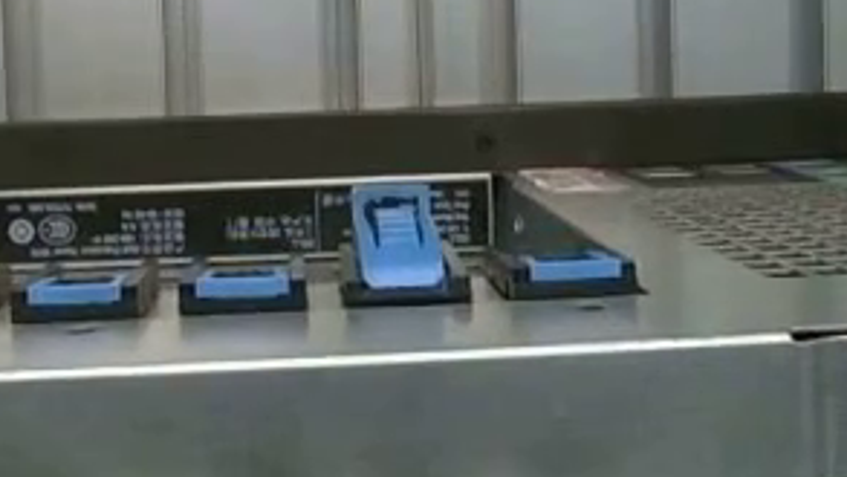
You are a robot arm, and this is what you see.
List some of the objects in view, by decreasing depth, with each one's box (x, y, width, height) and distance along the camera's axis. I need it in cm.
blue plastic latch: [350, 182, 95, 107]; 15.0 cm
blue plastic latch: [526, 249, 101, 37]; 14.0 cm
blue plastic latch: [194, 266, 101, 35]; 13.8 cm
blue plastic latch: [26, 272, 104, 34]; 13.8 cm

